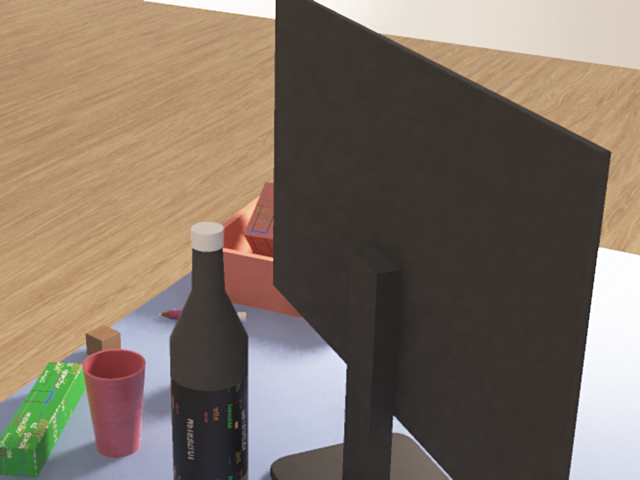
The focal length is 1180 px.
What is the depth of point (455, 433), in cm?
102.1
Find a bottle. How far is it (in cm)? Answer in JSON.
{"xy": [209, 372], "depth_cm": 111.0}
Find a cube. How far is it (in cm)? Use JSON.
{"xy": [102, 339], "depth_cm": 145.4}
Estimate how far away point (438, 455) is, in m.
1.06
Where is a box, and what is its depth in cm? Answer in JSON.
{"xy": [41, 420], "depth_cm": 127.3}
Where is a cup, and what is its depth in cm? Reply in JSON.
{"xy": [115, 399], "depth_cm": 123.7}
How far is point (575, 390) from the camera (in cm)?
84.9
